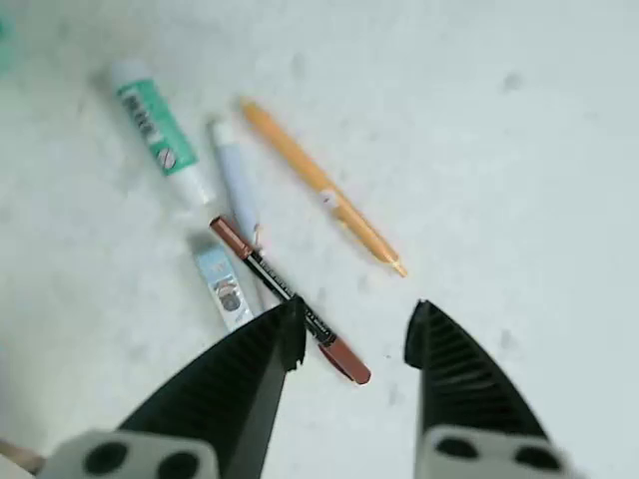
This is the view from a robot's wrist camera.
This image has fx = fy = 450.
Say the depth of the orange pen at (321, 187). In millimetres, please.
280 millimetres
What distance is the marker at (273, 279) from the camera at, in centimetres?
27.5 centimetres
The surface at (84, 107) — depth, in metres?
0.235 metres
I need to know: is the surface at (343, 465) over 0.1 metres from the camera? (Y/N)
Y
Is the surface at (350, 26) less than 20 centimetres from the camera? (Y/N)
N
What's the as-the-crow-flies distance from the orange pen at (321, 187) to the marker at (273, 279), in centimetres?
6.5 centimetres
